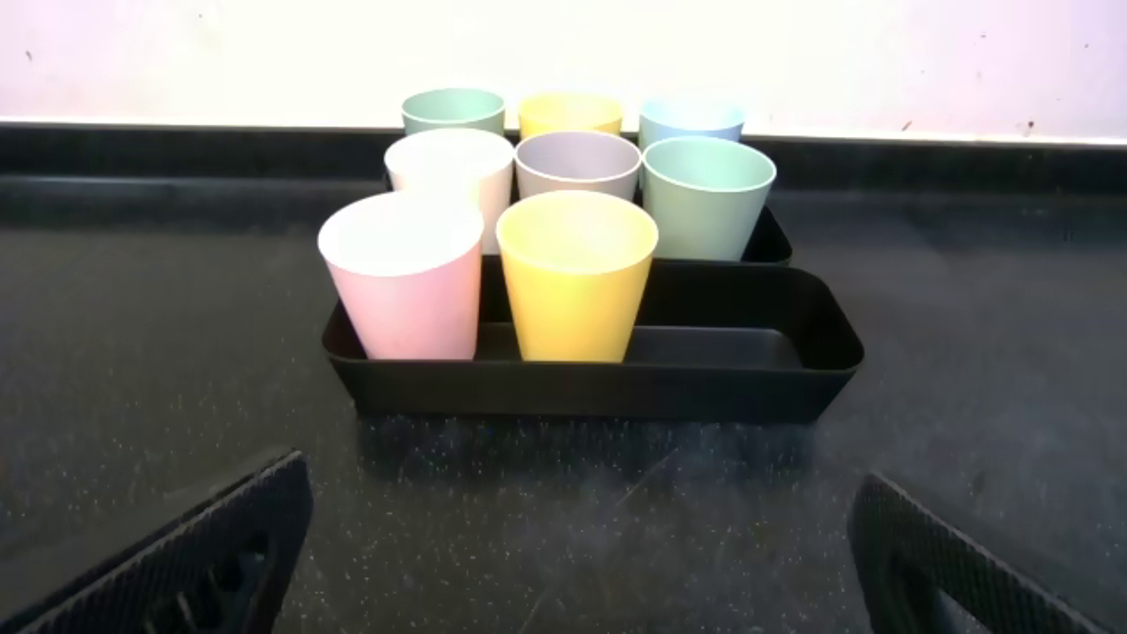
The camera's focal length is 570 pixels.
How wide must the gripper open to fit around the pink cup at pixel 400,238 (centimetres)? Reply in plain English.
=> A grasp on the pink cup at pixel 400,238 requires a jaw opening of about 6.4 centimetres.
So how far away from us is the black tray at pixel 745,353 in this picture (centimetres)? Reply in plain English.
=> From where the picture was taken, the black tray at pixel 745,353 is about 32.2 centimetres away.
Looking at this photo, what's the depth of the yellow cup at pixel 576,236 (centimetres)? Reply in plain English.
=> The yellow cup at pixel 576,236 has a depth from the camera of 30.1 centimetres.
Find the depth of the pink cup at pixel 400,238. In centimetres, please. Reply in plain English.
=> Along the camera's viewing axis, the pink cup at pixel 400,238 is 28.3 centimetres out.
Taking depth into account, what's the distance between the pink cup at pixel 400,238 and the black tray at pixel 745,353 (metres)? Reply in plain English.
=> The direct distance between the pink cup at pixel 400,238 and the black tray at pixel 745,353 works out to 0.198 metres.
